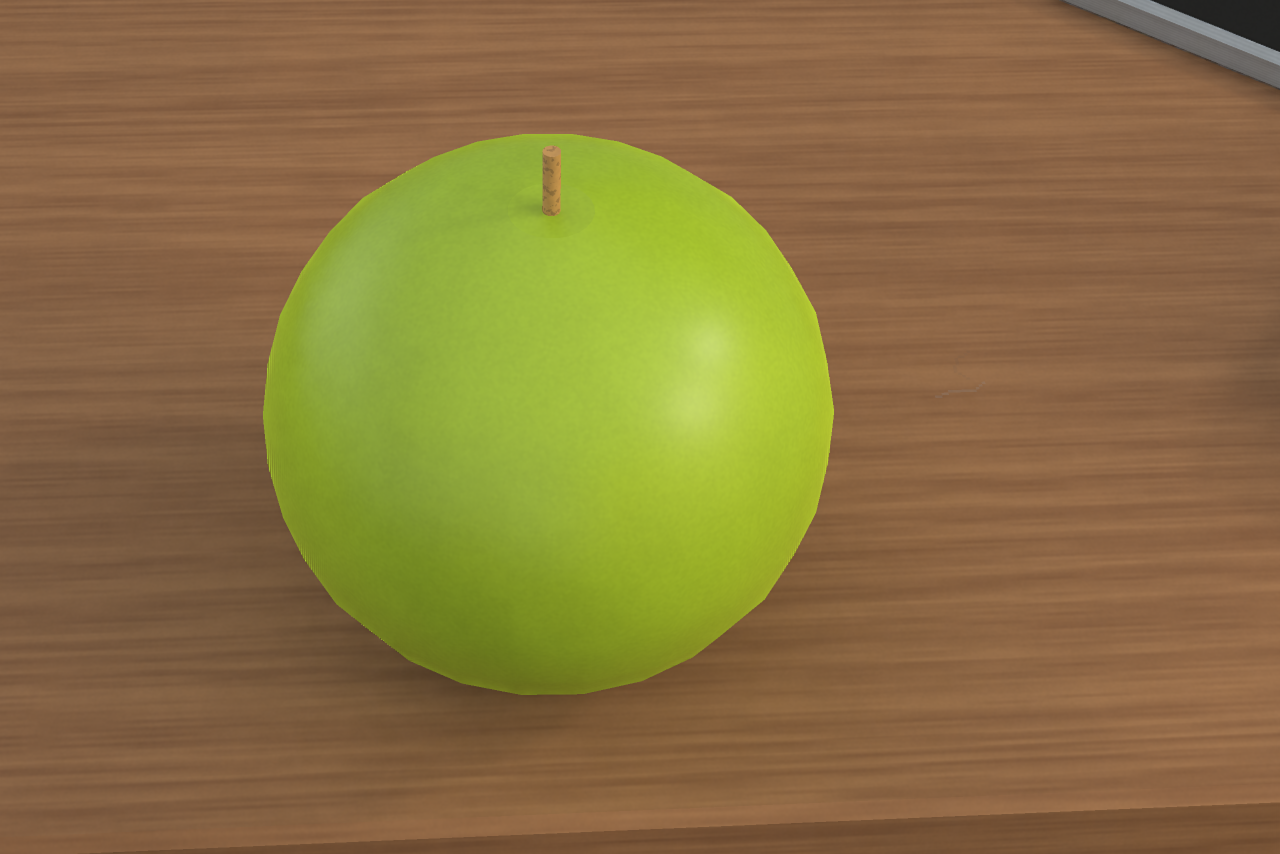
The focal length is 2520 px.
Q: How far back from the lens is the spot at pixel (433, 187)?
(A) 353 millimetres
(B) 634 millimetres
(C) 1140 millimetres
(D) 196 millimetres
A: A
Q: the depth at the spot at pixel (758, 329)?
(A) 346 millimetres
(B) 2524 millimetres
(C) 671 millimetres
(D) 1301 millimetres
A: A
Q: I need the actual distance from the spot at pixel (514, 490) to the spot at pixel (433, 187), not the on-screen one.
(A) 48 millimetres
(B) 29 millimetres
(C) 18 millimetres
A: A
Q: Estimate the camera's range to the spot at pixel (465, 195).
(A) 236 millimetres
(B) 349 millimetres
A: B
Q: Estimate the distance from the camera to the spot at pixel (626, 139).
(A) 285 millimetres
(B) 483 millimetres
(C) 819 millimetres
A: B
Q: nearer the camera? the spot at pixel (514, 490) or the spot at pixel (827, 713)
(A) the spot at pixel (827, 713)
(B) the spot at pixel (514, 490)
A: B
